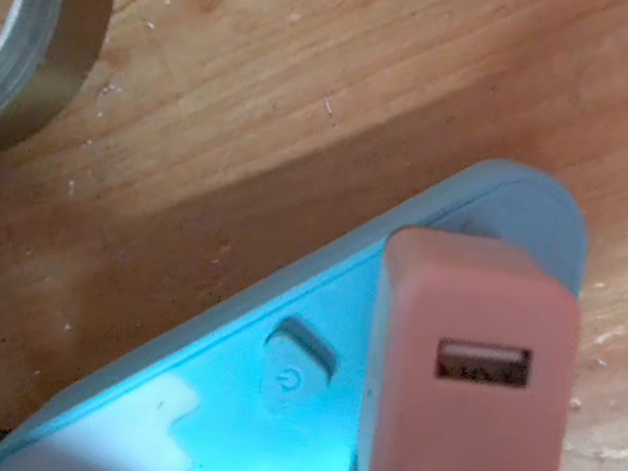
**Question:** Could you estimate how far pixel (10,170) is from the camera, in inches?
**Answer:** 7.7

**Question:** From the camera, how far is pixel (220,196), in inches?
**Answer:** 6.9

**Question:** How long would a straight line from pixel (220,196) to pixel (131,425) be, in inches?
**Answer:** 2.4

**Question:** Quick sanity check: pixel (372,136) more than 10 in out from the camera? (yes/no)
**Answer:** No

